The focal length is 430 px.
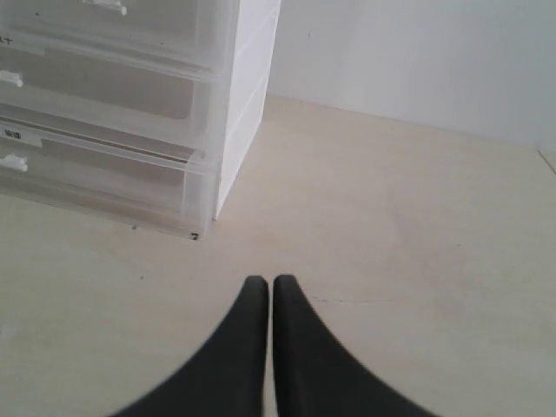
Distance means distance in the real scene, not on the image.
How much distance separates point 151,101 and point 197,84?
44 millimetres

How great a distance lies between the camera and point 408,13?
1.922ft

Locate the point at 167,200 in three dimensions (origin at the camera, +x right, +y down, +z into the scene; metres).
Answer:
(-0.098, 0.009, 0.385)

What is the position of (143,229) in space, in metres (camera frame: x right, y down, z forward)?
(-0.118, 0.035, 0.379)

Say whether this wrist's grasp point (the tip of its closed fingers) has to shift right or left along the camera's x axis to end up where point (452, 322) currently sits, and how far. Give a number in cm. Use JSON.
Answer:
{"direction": "right", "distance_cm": 14.3}

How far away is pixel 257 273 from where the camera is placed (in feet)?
1.180

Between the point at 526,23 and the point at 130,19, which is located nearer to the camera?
the point at 130,19

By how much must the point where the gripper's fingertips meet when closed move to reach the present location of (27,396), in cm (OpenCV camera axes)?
(-14.4, 8.8, 12.9)

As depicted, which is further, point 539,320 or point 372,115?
point 372,115

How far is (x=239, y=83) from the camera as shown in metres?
0.368

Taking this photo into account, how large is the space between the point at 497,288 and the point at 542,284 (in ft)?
0.170

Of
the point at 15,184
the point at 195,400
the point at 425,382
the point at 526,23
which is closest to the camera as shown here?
the point at 195,400

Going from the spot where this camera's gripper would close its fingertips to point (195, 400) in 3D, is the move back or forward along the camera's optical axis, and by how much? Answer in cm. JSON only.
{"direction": "back", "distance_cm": 5.8}

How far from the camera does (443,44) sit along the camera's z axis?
0.603 meters

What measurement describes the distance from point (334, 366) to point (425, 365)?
27.6 centimetres

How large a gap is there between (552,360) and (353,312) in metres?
0.157

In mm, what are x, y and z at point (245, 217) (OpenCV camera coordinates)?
(-31, 27, 417)

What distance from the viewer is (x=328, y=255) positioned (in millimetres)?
393

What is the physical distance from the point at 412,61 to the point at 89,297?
524 millimetres

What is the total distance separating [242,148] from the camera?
477 millimetres

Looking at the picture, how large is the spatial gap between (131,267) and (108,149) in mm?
103

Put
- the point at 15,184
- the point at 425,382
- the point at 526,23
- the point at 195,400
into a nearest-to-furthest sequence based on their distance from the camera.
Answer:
the point at 195,400 → the point at 425,382 → the point at 15,184 → the point at 526,23

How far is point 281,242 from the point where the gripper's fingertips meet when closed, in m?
0.277

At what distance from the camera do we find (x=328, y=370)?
72mm

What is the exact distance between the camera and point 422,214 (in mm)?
474

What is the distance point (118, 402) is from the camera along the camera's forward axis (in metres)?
0.256
